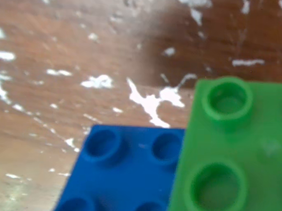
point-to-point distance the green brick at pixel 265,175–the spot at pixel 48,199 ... 185 millimeters.
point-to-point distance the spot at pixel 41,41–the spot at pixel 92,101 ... 27 millimeters.
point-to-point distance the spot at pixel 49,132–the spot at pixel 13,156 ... 36 millimeters.
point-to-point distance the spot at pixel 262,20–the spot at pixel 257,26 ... 2 millimeters.
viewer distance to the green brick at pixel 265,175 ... 47 millimeters.
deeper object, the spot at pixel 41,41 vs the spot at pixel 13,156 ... The spot at pixel 13,156.
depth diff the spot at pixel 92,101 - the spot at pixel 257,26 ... 49 millimeters.
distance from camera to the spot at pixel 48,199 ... 211 millimeters.
